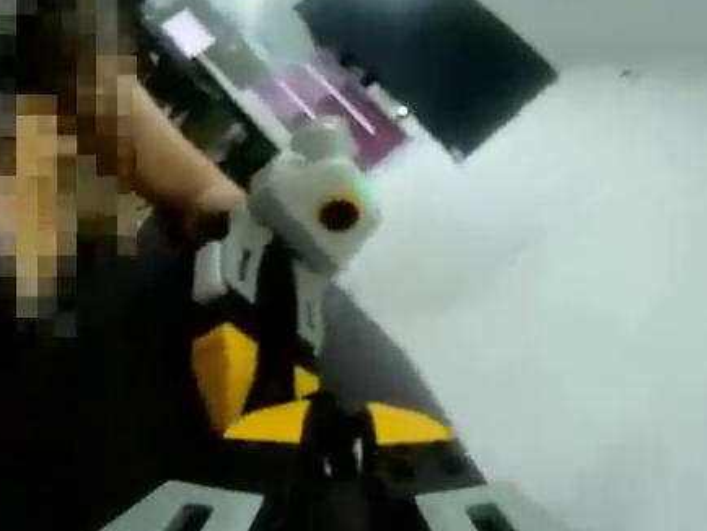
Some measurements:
depth of the dark screen at pixel column 427, row 41
Use a full sentence. Judging by eye, the dark screen at pixel column 427, row 41 is 69.2 cm from the camera.
Tell me how far into the scene the surface at column 619, row 199 sits, measured from the camera. Use a full sentence. Relative to the camera, the surface at column 619, row 199 sits at a depth of 74.7 cm.
Please tell me the depth of the surface at column 237, row 69 as seen from the camera. Use a full sentence. The z-distance from the camera to the surface at column 237, row 69 is 207.7 cm.
Which would the camera see as farther away: the surface at column 546, row 0 or the surface at column 227, row 254? Use a full sentence. Between the surface at column 546, row 0 and the surface at column 227, row 254, the greater distance from the camera belongs to the surface at column 546, row 0.
If you stretched a string from the dark screen at pixel column 427, row 41 straight to the surface at column 546, row 0, how long would it be? Use a full sentence. A straight line from the dark screen at pixel column 427, row 41 to the surface at column 546, row 0 would be 133.4 cm long.
Please determine whether the surface at column 579, row 12 is closer to the camera than the surface at column 567, row 232. Write 1 for yes and 0 for no. 0
The surface at column 284, row 74 is how far from the camera? Use a full sentence. Seen from the camera, the surface at column 284, row 74 lies at a depth of 78.1 cm.
